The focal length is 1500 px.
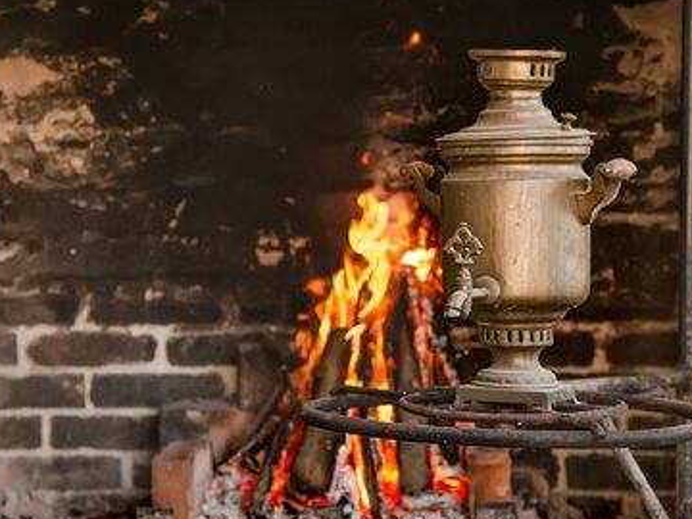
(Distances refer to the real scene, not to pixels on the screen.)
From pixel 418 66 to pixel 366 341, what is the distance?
700 mm

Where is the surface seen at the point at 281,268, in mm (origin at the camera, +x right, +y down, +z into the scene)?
(-163, 22, 3789)

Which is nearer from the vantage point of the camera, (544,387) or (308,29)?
(544,387)

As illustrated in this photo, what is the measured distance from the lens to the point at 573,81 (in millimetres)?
3720

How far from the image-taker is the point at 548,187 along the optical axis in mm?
2316

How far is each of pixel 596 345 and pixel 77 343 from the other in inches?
51.6

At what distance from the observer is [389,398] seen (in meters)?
2.44

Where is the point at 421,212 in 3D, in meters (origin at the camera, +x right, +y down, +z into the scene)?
(0.19, -0.12, 3.76)

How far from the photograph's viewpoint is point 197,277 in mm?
3802

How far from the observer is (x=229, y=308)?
3.80 metres

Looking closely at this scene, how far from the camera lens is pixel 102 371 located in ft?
12.5

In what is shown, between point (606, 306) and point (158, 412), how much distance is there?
1162mm

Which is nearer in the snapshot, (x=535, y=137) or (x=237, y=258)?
(x=535, y=137)

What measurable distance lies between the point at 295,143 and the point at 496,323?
1.50 m

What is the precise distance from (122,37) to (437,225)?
3.02 ft

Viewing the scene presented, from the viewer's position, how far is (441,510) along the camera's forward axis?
3559 millimetres

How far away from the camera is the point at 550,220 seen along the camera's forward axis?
2.32 m

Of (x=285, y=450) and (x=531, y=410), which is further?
(x=285, y=450)

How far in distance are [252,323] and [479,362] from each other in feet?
1.91

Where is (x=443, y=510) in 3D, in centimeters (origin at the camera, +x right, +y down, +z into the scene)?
(23, 60, 356)

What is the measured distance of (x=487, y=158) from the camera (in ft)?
7.65
